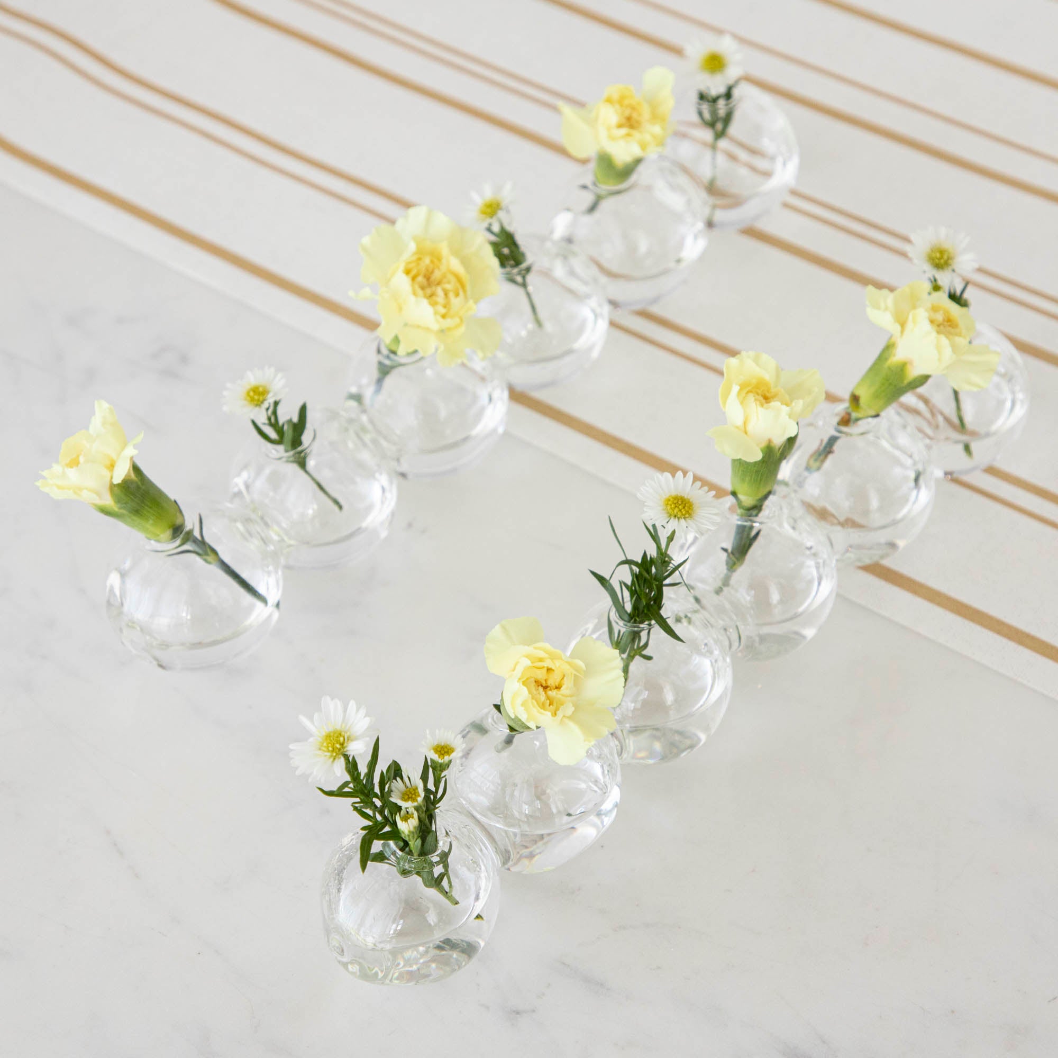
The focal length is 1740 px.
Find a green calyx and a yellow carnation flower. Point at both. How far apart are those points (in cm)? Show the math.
Green calyx: pixel (144, 507), depth ≈ 61.9 cm
Yellow carnation flower: pixel (430, 285), depth ≈ 62.3 cm
Gap across the image ≈ 12.9 cm
Depth gap = 62.3 - 61.9 = 0.4 cm
Straight-line distance = √(gap across the image² + depth gap²) = √(12.9² + 0.4²) = 12.9 cm
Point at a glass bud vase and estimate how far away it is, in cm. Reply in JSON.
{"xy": [409, 910], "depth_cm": 58.8}
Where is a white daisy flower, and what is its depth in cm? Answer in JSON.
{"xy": [330, 739], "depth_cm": 56.8}
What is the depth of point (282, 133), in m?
0.86
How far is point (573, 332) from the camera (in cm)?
74.2
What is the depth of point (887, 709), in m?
0.68
